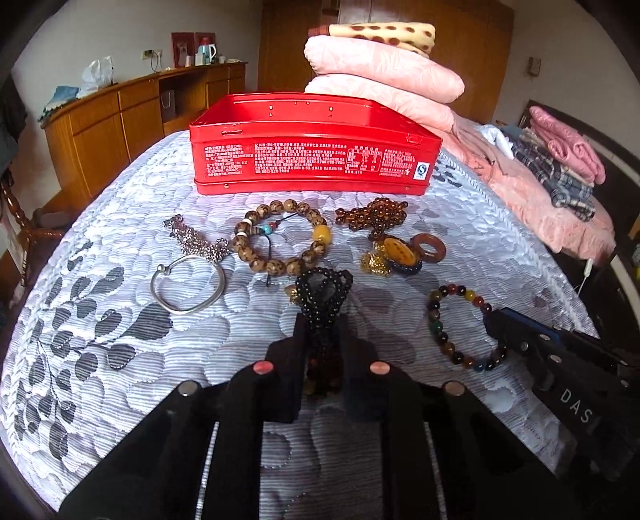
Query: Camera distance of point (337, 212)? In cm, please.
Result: 19.5 centimetres.
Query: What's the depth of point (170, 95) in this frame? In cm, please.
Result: 129.1 centimetres.
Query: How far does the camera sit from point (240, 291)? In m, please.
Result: 0.140 metres.
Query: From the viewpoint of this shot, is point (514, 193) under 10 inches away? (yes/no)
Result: No.
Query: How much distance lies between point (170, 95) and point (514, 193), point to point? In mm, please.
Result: 2236 millimetres.
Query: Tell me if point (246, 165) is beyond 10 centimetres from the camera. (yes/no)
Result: Yes.
